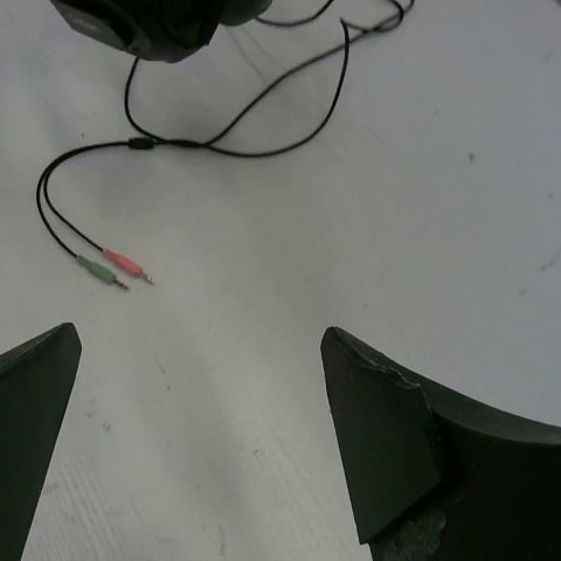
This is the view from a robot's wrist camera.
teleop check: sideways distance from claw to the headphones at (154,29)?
Left 2.8 centimeters.
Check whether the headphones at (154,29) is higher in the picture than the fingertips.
Yes.
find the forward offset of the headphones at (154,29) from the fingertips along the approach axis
Approximately 17.3 centimeters.
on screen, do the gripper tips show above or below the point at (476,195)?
Below.
